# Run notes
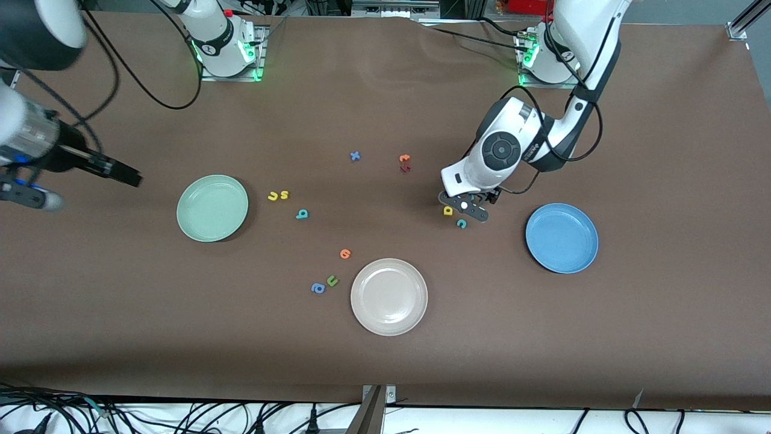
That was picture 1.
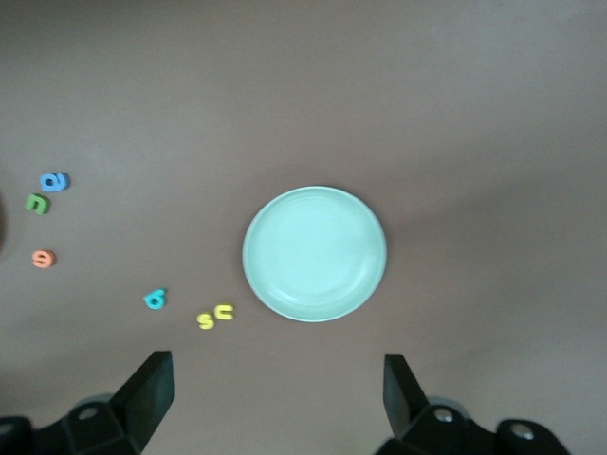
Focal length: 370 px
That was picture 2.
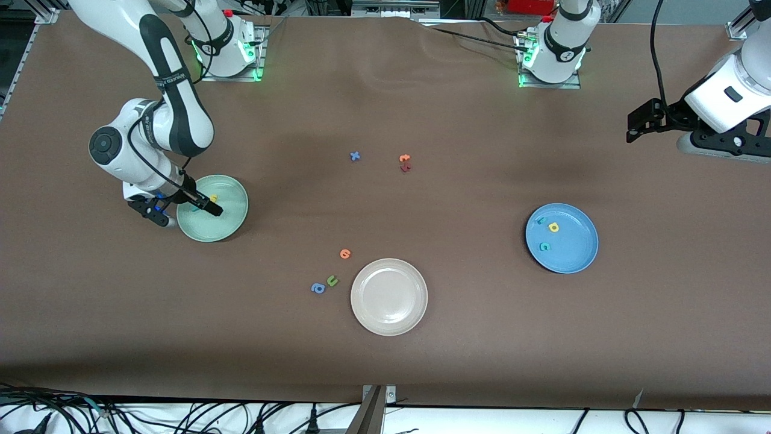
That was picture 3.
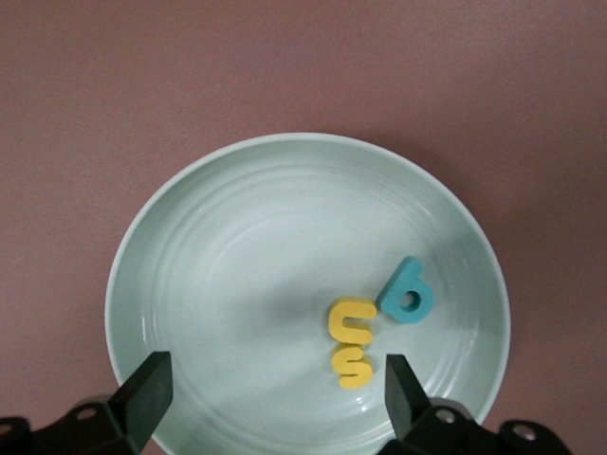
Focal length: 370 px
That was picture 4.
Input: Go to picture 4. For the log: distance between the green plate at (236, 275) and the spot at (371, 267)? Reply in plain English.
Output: The estimated distance from the spot at (371, 267) to the green plate at (236, 275) is 7.2 centimeters.
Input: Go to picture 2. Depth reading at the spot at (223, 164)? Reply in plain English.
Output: From where the picture was taken, the spot at (223, 164) is about 50.7 centimeters away.
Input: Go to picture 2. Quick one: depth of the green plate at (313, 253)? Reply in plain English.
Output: The range from the camera to the green plate at (313, 253) is 53.6 centimeters.
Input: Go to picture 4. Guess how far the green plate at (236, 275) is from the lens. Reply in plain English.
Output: Measured from the camera, the green plate at (236, 275) is 19.9 centimeters away.
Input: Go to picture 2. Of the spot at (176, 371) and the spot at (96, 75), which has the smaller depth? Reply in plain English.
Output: Comparing the spot at (176, 371) with the spot at (96, 75), the nearer to the camera is the spot at (96, 75).
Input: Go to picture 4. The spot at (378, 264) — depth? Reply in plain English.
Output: From the look of it, the spot at (378, 264) is 19.3 centimeters from the camera.
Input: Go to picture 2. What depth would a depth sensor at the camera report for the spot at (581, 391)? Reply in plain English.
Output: Looking through the camera, the spot at (581, 391) is about 60.5 centimeters away.
